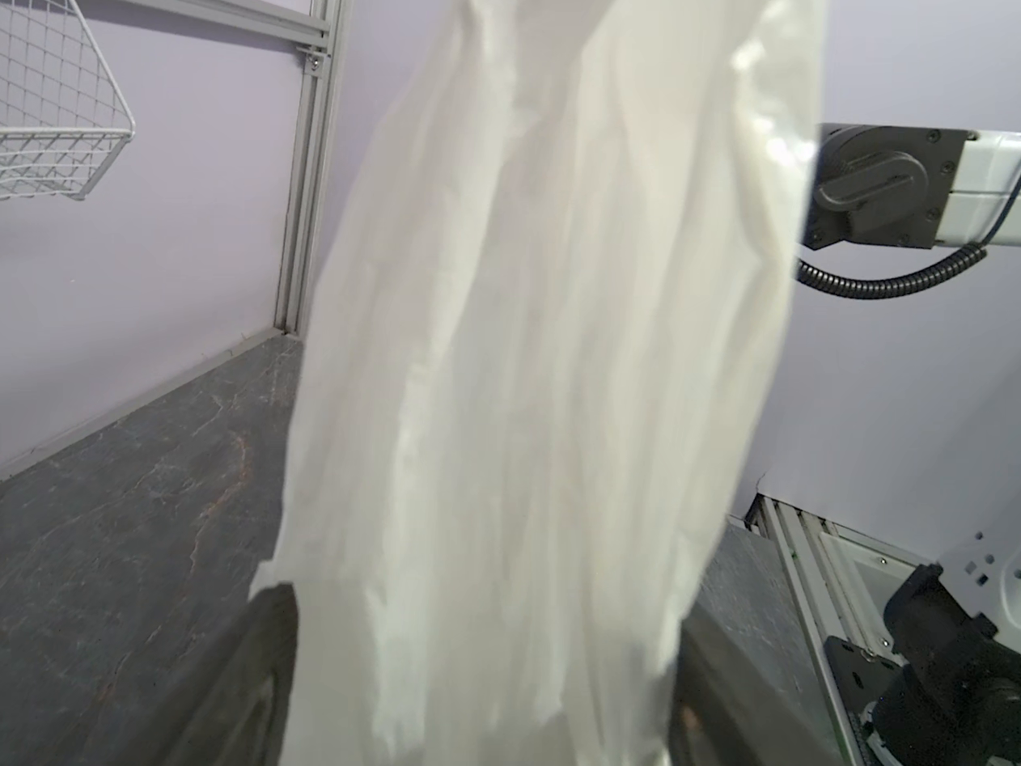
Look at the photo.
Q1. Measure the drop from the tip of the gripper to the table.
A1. about 29.8 cm

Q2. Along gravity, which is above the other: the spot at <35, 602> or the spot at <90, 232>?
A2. the spot at <90, 232>

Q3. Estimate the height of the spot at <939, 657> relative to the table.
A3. about 11.4 cm

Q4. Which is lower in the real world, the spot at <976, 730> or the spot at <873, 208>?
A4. the spot at <976, 730>

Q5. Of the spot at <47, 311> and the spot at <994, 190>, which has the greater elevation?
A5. the spot at <994, 190>

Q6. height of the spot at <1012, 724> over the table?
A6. about 10.3 cm

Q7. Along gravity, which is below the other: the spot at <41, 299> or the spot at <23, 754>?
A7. the spot at <23, 754>

